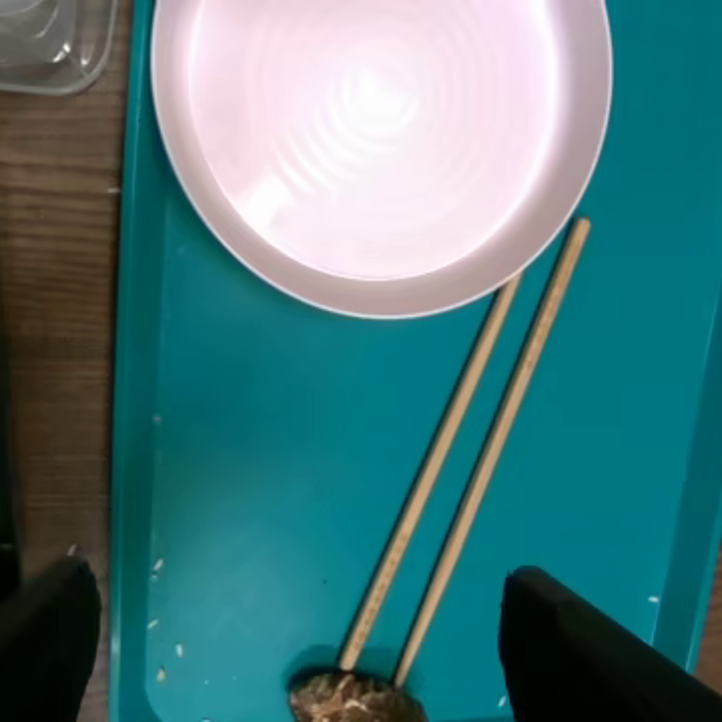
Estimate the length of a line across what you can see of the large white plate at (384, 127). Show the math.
True size ≈ 17.5 cm
Edge pixels: (171, 158), (596, 158)
Size in pixels = 596 − 171 = 425 px
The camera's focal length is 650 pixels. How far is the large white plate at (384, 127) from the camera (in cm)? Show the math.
Depth = focal length × true size ÷ size in pixels = 650 × 17.5 ÷ 425 = 26.8 cm
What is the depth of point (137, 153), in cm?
24.4
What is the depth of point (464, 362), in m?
0.299
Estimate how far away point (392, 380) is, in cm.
29.4
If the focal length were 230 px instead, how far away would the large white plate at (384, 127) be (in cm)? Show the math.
Depth = focal length × true size ÷ size in pixels = 230 × 17.5 ÷ 425 = 9.5 cm
